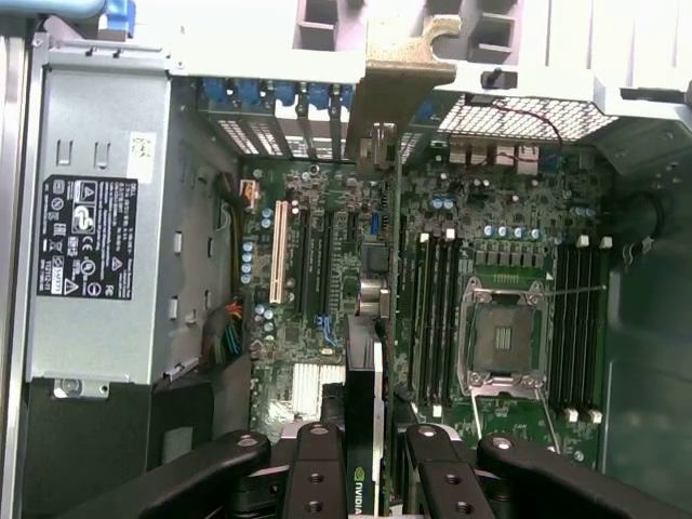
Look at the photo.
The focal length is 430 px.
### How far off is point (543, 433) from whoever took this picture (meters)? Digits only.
0.368

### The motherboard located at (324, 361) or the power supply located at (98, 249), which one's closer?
power supply

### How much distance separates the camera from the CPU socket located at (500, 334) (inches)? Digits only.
14.5

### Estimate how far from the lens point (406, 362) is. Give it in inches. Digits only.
14.5

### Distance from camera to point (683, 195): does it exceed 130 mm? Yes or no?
Yes

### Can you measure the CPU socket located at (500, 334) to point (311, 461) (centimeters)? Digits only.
31.0

